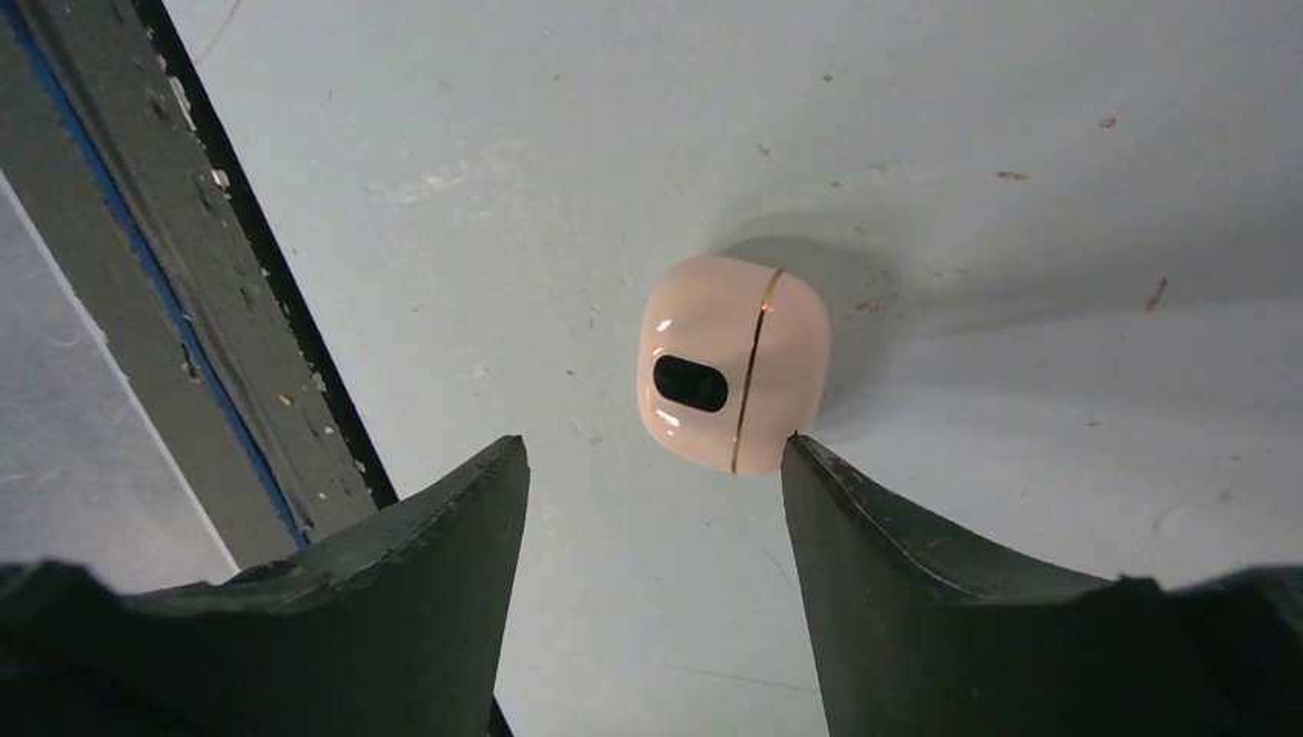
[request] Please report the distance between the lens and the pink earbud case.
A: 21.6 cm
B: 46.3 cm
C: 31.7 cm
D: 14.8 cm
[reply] D
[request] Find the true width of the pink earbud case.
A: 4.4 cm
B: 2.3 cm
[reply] A
